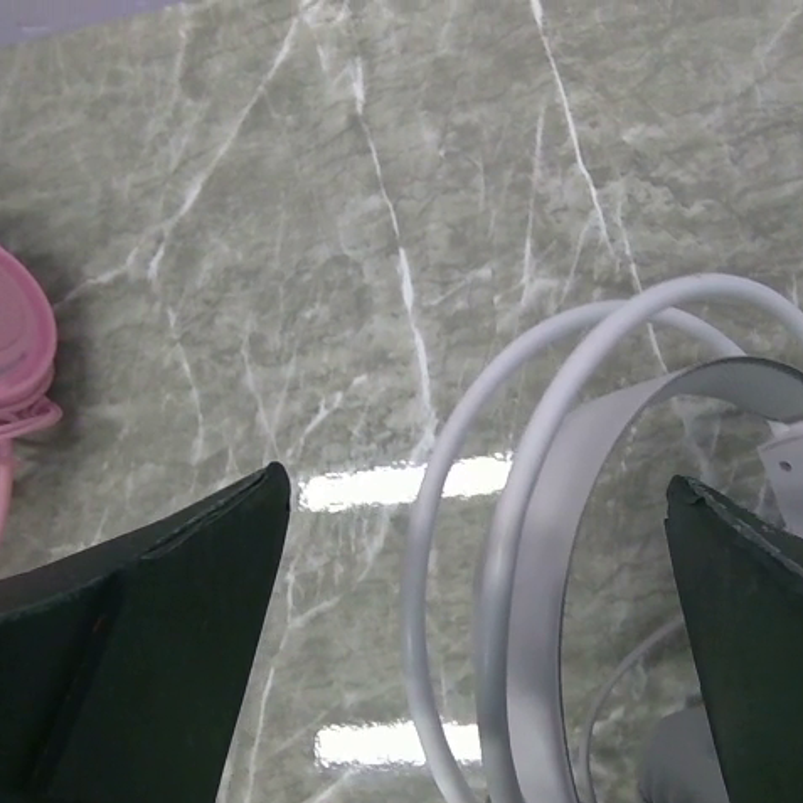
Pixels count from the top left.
> Drawing a vertical divider line midway between the wider grey strap at (547, 766) and the pink headset at (9, 312), which side of it is the pink headset at (9, 312) on, left or right?
left
> Split the photo with one vertical cut so the pink headset at (9, 312) and the wider grey strap at (547, 766) land in different parts: is the pink headset at (9, 312) in the right or left part?
left
